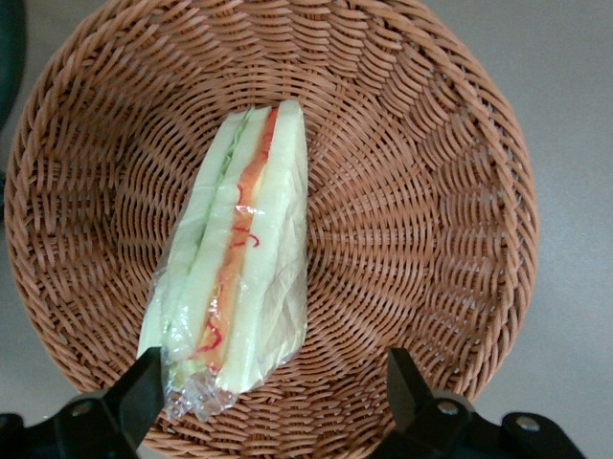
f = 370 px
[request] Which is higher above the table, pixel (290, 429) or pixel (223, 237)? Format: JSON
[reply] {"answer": "pixel (223, 237)"}
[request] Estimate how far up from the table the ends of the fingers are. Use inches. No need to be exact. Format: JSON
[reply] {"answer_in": 4}
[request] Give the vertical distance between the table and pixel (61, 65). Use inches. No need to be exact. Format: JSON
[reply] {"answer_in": 2}
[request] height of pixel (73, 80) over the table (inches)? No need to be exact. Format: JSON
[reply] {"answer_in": 2}
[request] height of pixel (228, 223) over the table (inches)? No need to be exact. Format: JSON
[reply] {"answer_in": 3}
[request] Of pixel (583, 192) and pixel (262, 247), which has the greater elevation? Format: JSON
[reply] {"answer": "pixel (262, 247)"}
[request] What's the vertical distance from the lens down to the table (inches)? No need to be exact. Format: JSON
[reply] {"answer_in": 10}
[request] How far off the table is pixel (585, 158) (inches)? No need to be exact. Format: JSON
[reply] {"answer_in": 0}
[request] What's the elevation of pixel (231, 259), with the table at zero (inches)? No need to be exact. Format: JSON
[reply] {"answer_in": 4}
